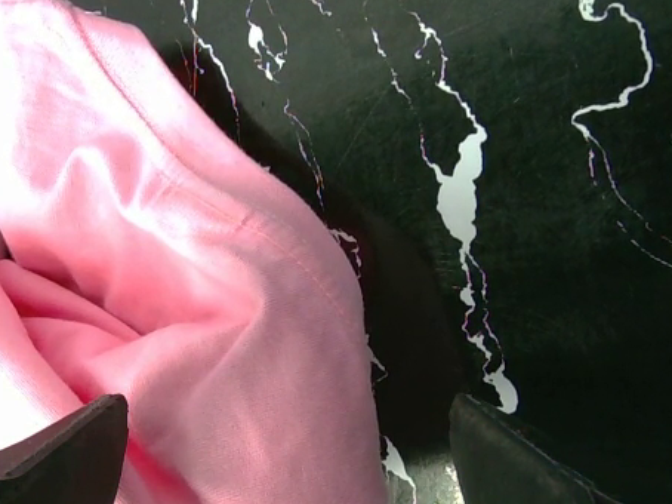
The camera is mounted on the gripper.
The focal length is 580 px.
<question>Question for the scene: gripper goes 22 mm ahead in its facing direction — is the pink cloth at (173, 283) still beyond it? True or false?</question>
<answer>True.</answer>
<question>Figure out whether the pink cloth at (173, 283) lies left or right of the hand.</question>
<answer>Left.</answer>
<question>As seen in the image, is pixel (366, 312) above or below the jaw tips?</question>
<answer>Above.</answer>
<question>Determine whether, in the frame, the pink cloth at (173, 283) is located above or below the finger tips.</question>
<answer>Above.</answer>
